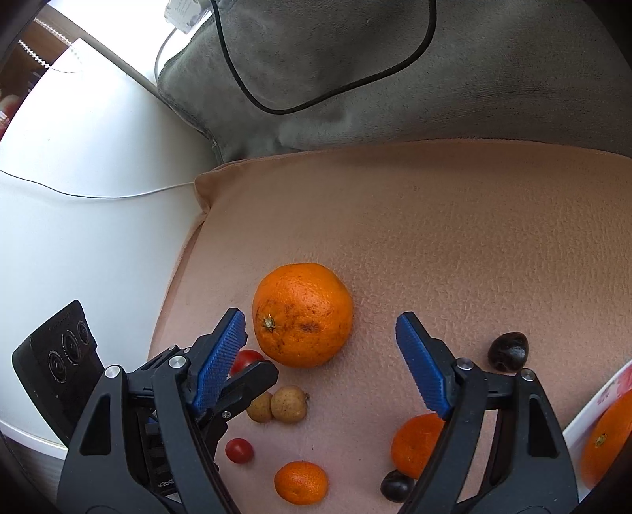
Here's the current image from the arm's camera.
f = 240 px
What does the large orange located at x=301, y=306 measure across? 6.5 centimetres
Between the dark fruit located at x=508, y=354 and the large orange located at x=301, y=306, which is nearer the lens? the dark fruit
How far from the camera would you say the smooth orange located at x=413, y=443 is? 8.9 centimetres
